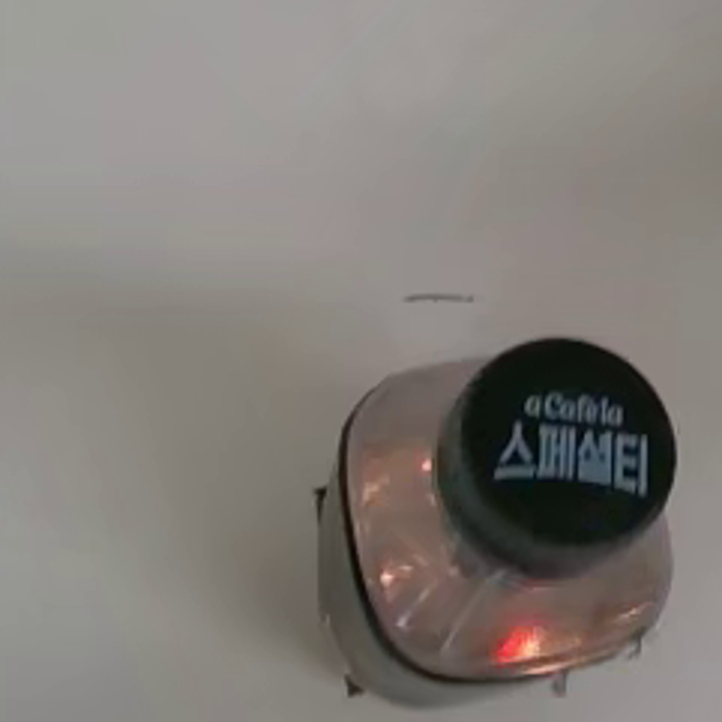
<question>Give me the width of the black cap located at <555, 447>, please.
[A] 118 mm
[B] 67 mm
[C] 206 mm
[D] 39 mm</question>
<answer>[D] 39 mm</answer>
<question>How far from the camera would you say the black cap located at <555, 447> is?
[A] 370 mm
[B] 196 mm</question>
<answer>[B] 196 mm</answer>
